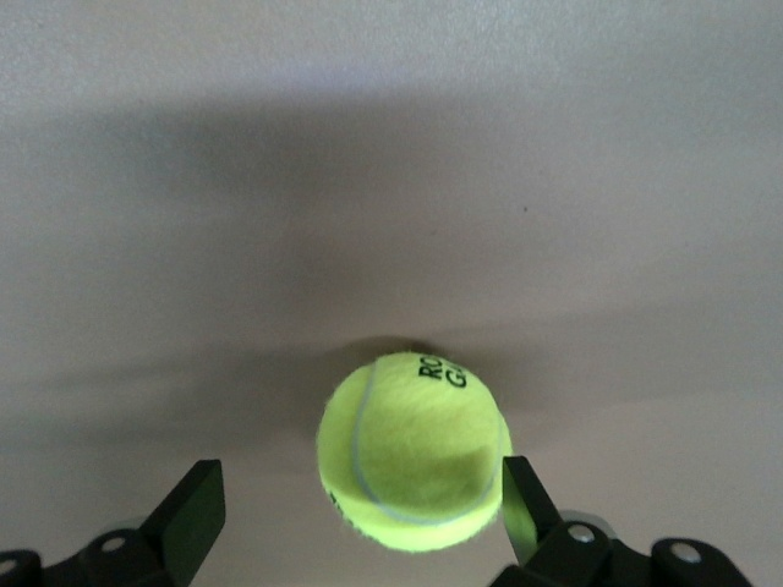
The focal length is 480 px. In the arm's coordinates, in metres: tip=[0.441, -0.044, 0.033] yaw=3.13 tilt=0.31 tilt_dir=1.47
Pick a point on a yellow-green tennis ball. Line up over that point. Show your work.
Yellow-green tennis ball: at (414, 440)
Going straight down, the gripper lands at: (363, 467)
Offset right in the image ≈ 0.017 m
Offset up in the image ≈ 0.020 m
Image right, in the arm's axes = (cos(yaw), sin(yaw)) = (cos(3.13), sin(3.13)) = (-1.000, 0.012)
Image up, in the arm's axes = (-sin(yaw), cos(yaw)) = (-0.012, -1.000)
Move = offset right * image right + offset up * image up = 0.017 * (-1.000, 0.012) + 0.020 * (-0.012, -1.000) = (-0.017, -0.020) m
New position = tip + move = (0.441, -0.044) + (-0.017, -0.020) = (0.424, -0.064) m
Length of the move = sqrt((-0.017)^2 + (-0.020)^2) = 0.026 m
Lined up already (within 0.02 m)? 0.026 >= 0.02, so no
